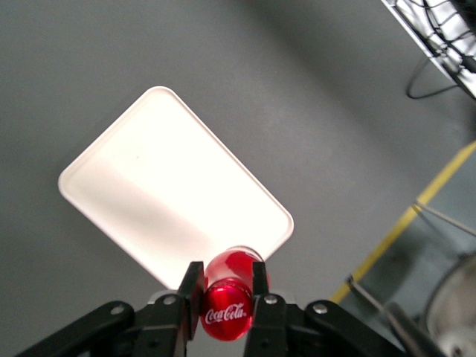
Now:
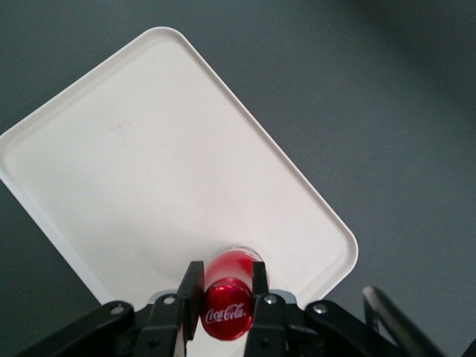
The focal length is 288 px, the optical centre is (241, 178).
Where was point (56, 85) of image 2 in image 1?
[91, 133]
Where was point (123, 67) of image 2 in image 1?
[134, 117]
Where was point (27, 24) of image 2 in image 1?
[62, 90]
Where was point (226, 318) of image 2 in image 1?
moved
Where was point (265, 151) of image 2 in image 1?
[234, 168]
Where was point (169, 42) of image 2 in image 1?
[163, 95]
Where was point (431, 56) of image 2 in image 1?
[347, 92]
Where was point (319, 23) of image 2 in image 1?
[269, 72]
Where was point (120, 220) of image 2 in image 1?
[146, 218]
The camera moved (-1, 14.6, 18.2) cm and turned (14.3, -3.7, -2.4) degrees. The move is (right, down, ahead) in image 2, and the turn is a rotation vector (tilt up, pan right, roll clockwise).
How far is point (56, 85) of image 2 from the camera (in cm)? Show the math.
Same point in image 1: (91, 133)
Lens distortion: small
Without the rotation = (91, 133) rotated by (-14.3, 3.7, 2.4) degrees = (116, 200)
Parallax in y = 200 - 85 = 115 px
Pixels from centre = 200 - 178 = 22 px
Depth = (focal length · move down - pixels from centre · move ahead) / parallax = (288 · 14.6 - 22 · 18.2) / 115 = (4204.8 - 400.4) / 115 = 3804.4 / 115 = 33.1 cm
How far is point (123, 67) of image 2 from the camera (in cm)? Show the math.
Same point in image 1: (134, 117)
Lens distortion: small
Without the rotation = (134, 117) rotated by (-14.3, 3.7, 2.4) degrees = (158, 186)
Parallax in y = 186 - 67 = 119 px
Pixels from centre = 186 - 178 = 8 px
Depth = (focal length · move down - pixels from centre · move ahead) / parallax = (288 · 14.6 - 8 · 18.2) / 119 = (4204.8 - 145.6) / 119 = 4059.2 / 119 = 34.1 cm
